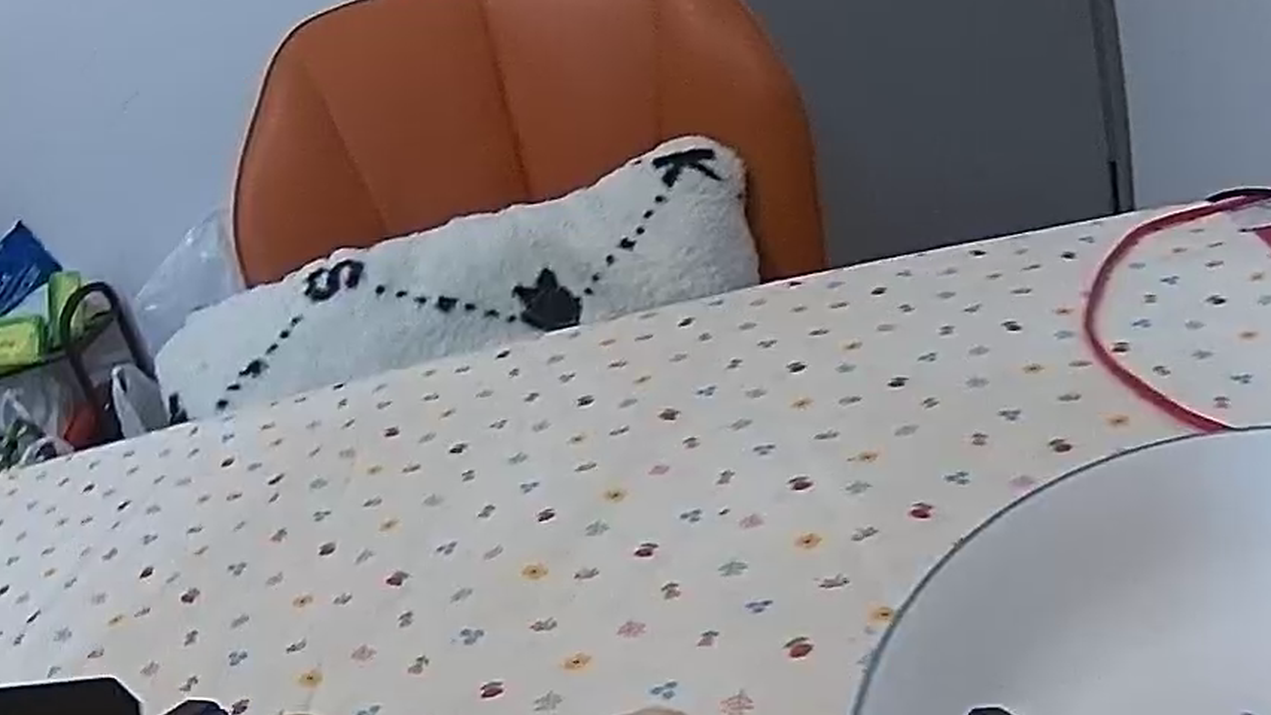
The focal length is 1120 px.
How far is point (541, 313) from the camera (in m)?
0.832
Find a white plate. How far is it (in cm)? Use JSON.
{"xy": [1157, 609], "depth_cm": 24.8}
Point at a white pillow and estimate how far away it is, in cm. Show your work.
Location: (660, 227)
Opposite edges: (168, 343), (741, 205)
Apparent span = √((741 − 168)² + (343 − 205)²) = 589 px
True span ≈ 46.1 cm
Depth = focal length × true span / apparent span = 1120 × 46.1 / 589 = 87.7 cm
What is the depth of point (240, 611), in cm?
38.6
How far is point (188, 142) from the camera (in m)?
1.851
